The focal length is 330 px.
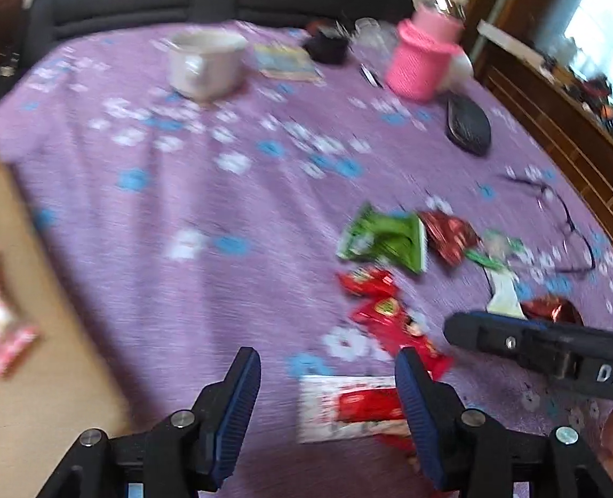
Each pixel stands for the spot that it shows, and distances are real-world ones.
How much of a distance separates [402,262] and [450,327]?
73 mm

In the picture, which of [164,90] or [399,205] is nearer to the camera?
[399,205]

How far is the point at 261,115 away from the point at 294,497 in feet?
1.05

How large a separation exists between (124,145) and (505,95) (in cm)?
135.7

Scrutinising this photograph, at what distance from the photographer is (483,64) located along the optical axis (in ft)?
3.82

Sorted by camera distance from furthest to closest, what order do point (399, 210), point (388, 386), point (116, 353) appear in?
point (399, 210) > point (388, 386) > point (116, 353)

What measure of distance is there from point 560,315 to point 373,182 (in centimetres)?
20.2

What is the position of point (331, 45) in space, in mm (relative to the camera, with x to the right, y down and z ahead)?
(32, -314, 433)

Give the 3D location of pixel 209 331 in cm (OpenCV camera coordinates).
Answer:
(-5.5, 4.6, 17.4)

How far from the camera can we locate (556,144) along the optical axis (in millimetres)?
831

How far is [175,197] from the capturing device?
0.23 metres

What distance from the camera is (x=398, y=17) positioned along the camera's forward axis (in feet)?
4.03

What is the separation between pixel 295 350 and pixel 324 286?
49mm

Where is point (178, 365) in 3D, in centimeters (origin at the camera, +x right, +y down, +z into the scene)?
(-7.0, 6.1, 15.9)

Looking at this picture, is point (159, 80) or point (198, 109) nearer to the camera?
point (198, 109)

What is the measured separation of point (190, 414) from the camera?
7.9cm

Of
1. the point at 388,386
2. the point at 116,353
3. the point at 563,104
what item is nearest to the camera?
the point at 116,353

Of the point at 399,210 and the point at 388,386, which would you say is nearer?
the point at 388,386

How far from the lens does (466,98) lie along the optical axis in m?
0.41

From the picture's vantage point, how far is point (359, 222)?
0.751 ft

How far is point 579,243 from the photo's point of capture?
32.5 centimetres

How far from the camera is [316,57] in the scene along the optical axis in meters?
0.45

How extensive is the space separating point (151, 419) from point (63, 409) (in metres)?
0.05
